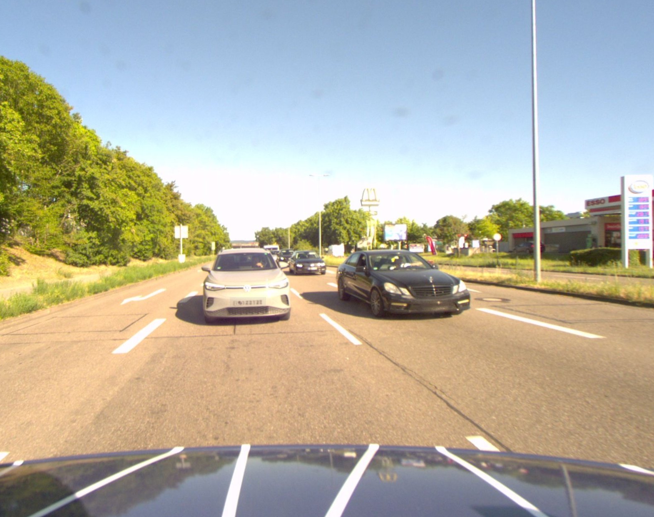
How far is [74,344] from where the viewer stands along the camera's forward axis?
6398 mm

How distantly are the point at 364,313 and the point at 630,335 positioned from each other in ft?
15.7

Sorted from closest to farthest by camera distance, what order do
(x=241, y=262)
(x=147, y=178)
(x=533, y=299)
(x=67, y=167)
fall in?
(x=241, y=262)
(x=533, y=299)
(x=67, y=167)
(x=147, y=178)

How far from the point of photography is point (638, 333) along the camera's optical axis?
27.2ft

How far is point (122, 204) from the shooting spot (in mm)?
22312

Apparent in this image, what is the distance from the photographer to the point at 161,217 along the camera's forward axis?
122 feet

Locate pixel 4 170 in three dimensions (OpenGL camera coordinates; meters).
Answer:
(-12.28, 3.38, -12.14)

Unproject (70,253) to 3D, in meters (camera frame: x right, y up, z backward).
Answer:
(-16.07, 0.30, -20.86)

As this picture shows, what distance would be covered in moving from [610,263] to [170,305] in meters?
32.5

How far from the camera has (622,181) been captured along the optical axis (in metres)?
31.3

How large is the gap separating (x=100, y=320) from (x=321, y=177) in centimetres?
3827

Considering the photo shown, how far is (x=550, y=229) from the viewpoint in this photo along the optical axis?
197 ft

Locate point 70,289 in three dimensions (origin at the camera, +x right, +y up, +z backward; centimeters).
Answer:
(-968, -119, -1255)

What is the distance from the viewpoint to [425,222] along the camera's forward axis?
79.8m

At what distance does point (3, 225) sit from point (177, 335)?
673 inches

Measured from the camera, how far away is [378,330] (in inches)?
314

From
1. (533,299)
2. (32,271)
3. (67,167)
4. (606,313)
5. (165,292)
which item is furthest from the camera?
(67,167)

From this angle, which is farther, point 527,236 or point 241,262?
point 527,236

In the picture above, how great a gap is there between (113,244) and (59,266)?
21.0ft

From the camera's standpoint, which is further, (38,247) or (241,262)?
(38,247)

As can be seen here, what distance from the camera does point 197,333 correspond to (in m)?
7.38

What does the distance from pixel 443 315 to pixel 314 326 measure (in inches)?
122

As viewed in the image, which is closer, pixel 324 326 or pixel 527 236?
pixel 324 326
